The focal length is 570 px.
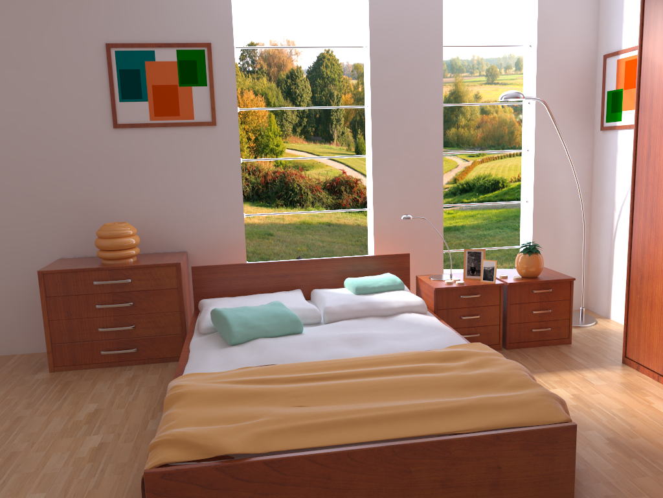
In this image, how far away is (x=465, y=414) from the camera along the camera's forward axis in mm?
2010

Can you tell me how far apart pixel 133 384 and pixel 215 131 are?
1.65 m

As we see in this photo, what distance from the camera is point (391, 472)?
6.14ft

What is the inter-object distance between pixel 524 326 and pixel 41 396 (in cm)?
281

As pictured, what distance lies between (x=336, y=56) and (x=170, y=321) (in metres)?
3.50

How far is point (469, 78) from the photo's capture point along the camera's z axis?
585cm

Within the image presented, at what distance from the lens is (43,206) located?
12.0 ft

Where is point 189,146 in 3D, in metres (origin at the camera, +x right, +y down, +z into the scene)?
(-0.93, -0.67, 3.75)

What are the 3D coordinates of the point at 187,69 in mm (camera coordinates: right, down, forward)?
(-921, -1144, 3670)

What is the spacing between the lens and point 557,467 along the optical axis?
197 cm

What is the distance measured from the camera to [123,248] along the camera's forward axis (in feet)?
11.4

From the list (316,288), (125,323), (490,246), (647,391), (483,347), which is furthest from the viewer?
(490,246)

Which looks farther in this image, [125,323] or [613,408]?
[125,323]

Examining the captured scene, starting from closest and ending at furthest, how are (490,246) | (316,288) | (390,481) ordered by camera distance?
(390,481)
(316,288)
(490,246)

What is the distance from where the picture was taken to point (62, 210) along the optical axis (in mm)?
3690

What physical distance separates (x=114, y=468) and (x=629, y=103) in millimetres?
3677

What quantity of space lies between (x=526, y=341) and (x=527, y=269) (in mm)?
449

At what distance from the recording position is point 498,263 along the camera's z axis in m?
6.11

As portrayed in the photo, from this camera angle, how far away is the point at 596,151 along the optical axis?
416cm

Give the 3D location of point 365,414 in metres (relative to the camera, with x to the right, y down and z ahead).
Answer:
(0.12, 0.58, 2.01)

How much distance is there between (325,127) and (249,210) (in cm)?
116

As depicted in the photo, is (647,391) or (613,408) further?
(647,391)
